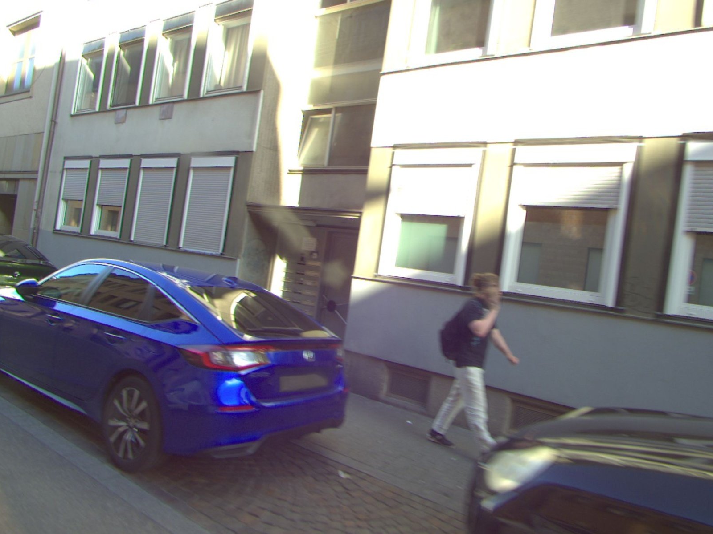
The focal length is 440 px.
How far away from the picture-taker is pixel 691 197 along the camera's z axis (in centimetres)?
396

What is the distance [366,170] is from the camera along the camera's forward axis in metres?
7.04

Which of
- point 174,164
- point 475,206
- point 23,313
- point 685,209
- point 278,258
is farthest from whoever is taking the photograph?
point 174,164

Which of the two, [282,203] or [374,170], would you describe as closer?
[374,170]

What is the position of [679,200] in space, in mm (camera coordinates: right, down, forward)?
(3048, -604, 3976)

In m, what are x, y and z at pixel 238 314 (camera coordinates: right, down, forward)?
(-0.94, 0.37, 3.57)

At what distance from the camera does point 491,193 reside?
197 inches

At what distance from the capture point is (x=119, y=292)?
412 cm

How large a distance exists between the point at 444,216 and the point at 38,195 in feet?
35.9

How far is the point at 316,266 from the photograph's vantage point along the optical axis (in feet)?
24.5

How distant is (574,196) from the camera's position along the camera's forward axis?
453 centimetres

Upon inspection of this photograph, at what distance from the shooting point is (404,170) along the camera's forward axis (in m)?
5.75

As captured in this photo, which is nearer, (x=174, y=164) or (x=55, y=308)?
(x=55, y=308)

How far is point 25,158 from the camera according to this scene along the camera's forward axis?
40.3 ft

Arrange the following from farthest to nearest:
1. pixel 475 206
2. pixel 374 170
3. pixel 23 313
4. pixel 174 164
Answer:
pixel 174 164 > pixel 374 170 > pixel 475 206 > pixel 23 313

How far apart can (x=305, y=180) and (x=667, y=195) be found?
535 centimetres

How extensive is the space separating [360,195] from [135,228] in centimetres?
499

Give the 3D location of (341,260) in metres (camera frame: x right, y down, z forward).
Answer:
(-0.23, -0.09, 7.21)

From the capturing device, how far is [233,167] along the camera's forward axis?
7.62m

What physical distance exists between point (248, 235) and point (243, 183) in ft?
2.76

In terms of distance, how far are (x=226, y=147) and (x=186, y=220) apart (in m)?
1.54

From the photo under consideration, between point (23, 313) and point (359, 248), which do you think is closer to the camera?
point (23, 313)

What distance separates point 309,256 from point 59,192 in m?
7.29
